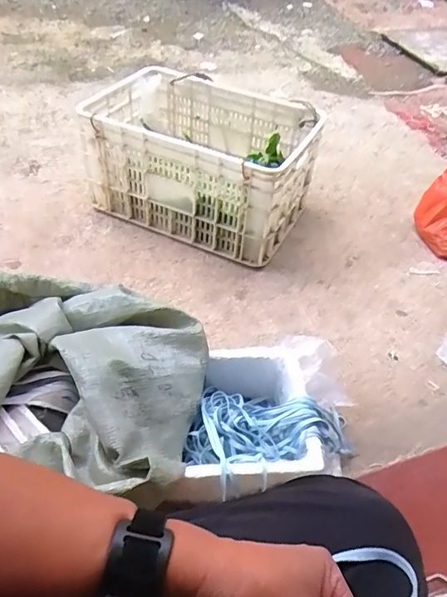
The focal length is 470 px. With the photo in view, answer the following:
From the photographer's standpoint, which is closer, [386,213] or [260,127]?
[260,127]

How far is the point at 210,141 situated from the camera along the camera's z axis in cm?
149.9

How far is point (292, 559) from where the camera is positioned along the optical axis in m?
0.308

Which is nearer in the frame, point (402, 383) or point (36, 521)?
point (36, 521)

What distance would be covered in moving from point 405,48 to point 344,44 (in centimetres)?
27.7

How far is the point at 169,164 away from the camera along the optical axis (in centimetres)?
120.1

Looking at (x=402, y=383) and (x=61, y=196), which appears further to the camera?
(x=61, y=196)

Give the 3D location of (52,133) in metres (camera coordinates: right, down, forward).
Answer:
(-0.649, -0.627, 1.792)

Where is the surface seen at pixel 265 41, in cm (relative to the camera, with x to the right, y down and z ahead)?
(19.5, -119.5, 219.1)

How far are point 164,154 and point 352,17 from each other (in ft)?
5.867

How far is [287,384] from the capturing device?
83.8cm

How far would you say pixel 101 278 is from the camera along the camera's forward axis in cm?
124.9

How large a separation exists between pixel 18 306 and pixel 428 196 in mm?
1146

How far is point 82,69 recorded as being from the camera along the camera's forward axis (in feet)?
6.884

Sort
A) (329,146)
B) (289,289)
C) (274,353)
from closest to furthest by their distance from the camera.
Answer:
1. (274,353)
2. (289,289)
3. (329,146)

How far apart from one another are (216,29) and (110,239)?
1.414 m

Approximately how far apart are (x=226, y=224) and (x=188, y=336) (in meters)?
0.481

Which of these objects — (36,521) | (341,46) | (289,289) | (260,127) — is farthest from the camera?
(341,46)

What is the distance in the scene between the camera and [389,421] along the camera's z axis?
96.4cm

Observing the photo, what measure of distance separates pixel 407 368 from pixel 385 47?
1757 millimetres

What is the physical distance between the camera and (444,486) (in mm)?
863

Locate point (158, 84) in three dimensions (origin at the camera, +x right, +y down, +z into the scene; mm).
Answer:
(-188, -616, 1357)

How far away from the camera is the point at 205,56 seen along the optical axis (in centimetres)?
204.4
